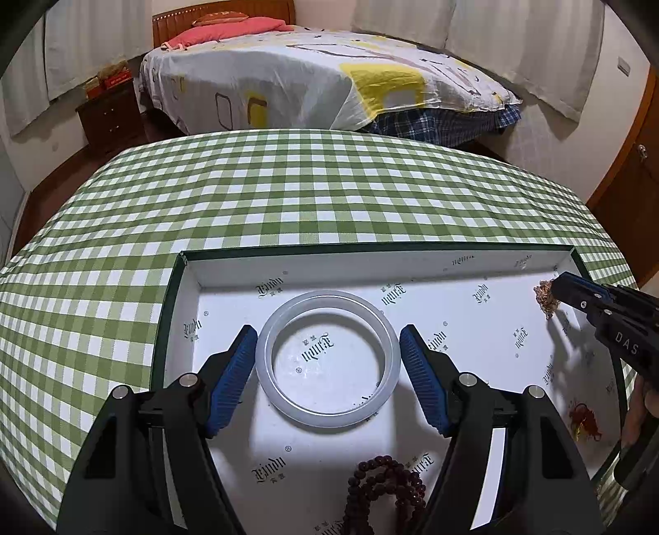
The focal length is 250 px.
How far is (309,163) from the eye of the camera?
273mm

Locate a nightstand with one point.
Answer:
[109, 115]

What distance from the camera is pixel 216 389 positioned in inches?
2.67

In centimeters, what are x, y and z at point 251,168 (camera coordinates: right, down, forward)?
(-8.7, -11.0, 26.1)

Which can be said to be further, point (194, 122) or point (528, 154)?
point (528, 154)

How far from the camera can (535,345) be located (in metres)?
0.142

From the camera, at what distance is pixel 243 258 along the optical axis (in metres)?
0.134

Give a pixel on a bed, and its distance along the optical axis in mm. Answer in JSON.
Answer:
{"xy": [313, 78], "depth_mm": 321}

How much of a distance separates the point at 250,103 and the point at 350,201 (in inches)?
16.79

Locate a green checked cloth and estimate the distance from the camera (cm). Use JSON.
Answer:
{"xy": [288, 197], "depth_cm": 22.9}

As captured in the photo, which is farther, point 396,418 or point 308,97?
point 308,97

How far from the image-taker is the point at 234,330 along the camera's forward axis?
138mm

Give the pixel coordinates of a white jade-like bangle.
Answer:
[327, 356]

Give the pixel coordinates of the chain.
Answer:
[545, 298]

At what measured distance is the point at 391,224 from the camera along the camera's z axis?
20.6 centimetres

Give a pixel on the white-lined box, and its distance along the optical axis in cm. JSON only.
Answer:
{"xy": [230, 267], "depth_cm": 13.8}

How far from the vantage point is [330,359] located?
13.4cm

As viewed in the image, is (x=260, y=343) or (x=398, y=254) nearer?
(x=260, y=343)

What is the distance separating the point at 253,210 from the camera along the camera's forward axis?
8.28 inches

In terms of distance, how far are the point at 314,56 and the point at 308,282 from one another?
420 mm

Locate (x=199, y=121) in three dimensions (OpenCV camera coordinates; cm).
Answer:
(-46.3, -51.4, 71.0)

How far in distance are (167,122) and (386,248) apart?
6.663 feet

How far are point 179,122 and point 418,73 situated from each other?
1.067 m
